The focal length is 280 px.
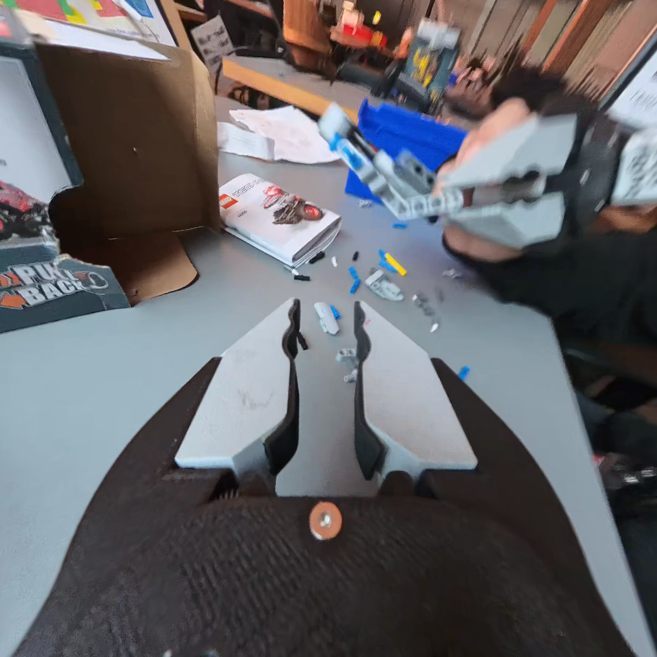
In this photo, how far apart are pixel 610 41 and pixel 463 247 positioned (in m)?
6.337

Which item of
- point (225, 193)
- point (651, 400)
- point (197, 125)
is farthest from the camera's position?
point (651, 400)

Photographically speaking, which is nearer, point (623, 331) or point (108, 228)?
point (108, 228)

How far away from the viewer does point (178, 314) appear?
21.4 centimetres

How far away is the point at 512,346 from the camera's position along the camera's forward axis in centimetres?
29.3

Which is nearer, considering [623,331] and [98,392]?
[98,392]

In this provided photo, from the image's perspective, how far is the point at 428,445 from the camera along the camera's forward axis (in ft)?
0.219

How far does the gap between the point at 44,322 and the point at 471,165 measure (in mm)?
270

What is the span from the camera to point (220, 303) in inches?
9.15

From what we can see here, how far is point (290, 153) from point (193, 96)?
302 mm

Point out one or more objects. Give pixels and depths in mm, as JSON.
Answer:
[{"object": "grey table", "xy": [106, 373], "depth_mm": 171}, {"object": "instruction booklet", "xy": [281, 217], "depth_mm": 305}, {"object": "open cardboard set box", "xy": [124, 142], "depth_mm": 209}, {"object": "grey L-shaped beam", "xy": [345, 355], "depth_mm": 221}, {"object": "blue bin", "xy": [401, 135], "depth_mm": 378}]

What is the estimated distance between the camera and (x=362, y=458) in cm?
7.7

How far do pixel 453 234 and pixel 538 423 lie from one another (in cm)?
18.0

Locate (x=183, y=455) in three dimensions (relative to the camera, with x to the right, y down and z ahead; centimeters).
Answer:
(-3.4, 3.0, 6.4)

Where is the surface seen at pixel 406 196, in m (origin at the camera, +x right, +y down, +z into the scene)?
(0.040, -0.067, 0.140)

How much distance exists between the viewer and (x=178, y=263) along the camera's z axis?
244 mm

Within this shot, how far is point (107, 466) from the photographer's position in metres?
0.141

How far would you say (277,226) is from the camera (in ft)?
0.968
